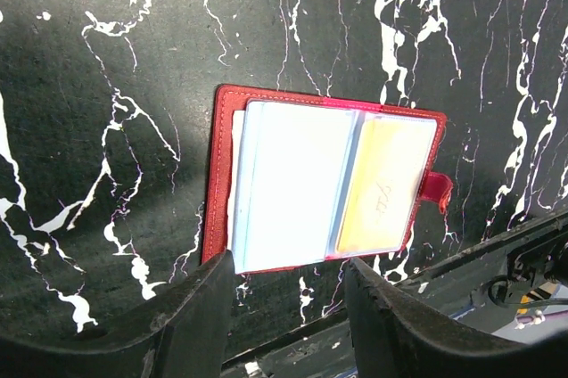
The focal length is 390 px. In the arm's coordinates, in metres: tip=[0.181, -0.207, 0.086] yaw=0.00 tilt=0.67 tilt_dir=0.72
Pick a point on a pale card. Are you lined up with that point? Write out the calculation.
Pale card: pixel (296, 184)
Spot straight below the gripper: (220, 198)
Error right in the picture: about 0.043 m
Error up in the picture: about 0.000 m
Picture right, in the arm's axes = (cos(yaw), sin(yaw)) = (cos(0.00), sin(0.00)) = (1.000, 0.000)
Picture up, in the arm's axes = (-sin(yaw), cos(yaw)) = (0.000, 1.000)
Move = error right * picture right + error up * picture up = 0.043 * (1.000, 0.000) + 0.000 * (0.000, 1.000) = (0.043, 0.000) m
Target = tip + move = (0.181, -0.207) + (0.043, 0.000) = (0.224, -0.207) m
Length of the move = sqrt(0.043^2 + 0.000^2) = 0.043 m
Lined up (within 0.02 m)? 0.043 >= 0.02, so no
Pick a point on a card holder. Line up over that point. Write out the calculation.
Card holder: pixel (223, 176)
Spot straight below the gripper: (220, 198)
Error right in the picture: about 0.002 m
Error up in the picture: about 0.012 m
Picture right, in the arm's axes = (cos(yaw), sin(yaw)) = (cos(0.00), sin(0.00)) = (1.000, 0.000)
Picture up, in the arm's axes = (-sin(yaw), cos(yaw)) = (0.000, 1.000)
Move = error right * picture right + error up * picture up = 0.002 * (1.000, 0.000) + 0.012 * (0.000, 1.000) = (0.002, 0.012) m
Target = tip + move = (0.181, -0.207) + (0.002, 0.012) = (0.183, -0.195) m
Length of the move = sqrt(0.002^2 + 0.012^2) = 0.012 m
Already lined up (within 0.02 m)? 0.012 < 0.02, so yes
